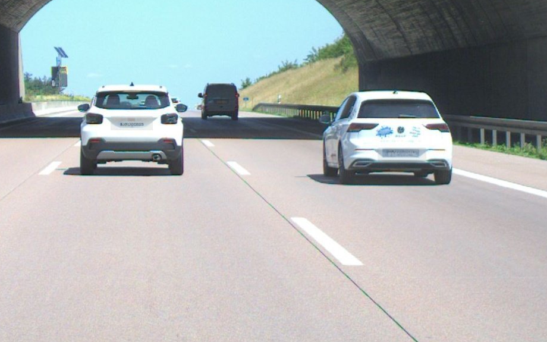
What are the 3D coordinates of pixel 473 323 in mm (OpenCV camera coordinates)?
(1299, 986, 13382)

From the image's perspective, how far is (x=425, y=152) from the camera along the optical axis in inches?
1167

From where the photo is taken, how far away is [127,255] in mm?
18214

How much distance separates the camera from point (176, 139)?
32.2 metres

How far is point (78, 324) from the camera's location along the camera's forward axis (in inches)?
513

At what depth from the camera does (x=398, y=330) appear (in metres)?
12.9

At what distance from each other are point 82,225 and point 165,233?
1.42 m

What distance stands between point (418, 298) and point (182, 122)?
17706 mm

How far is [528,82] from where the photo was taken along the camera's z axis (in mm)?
71507

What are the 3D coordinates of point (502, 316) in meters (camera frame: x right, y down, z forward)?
(1.54, 0.97, 13.93)

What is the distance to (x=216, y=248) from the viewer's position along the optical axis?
1917cm

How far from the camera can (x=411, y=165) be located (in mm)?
29756

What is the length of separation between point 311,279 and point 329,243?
357cm

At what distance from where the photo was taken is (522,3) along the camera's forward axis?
69300 mm

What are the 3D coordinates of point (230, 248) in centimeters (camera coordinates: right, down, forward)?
(-40, 72, 1922)
